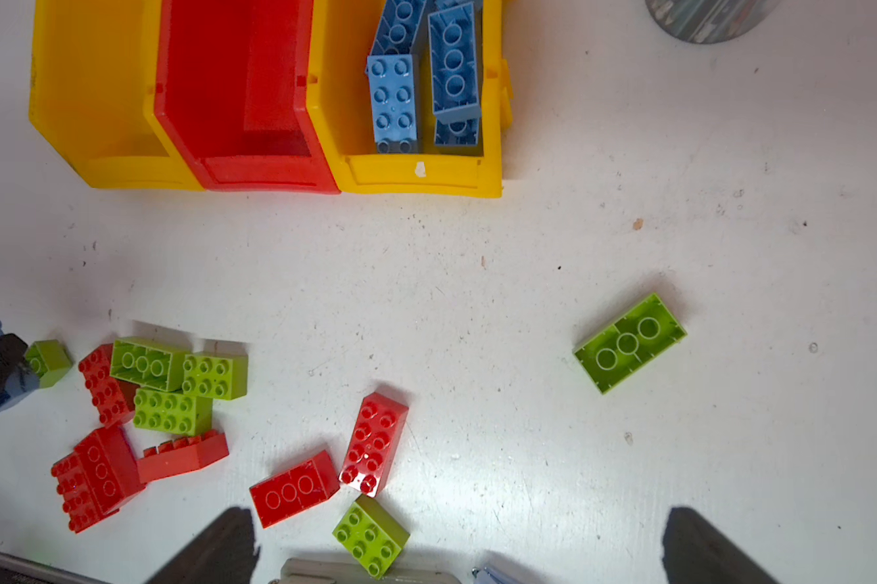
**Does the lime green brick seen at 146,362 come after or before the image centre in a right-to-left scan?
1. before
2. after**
2

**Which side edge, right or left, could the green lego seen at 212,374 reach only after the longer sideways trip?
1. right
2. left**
1

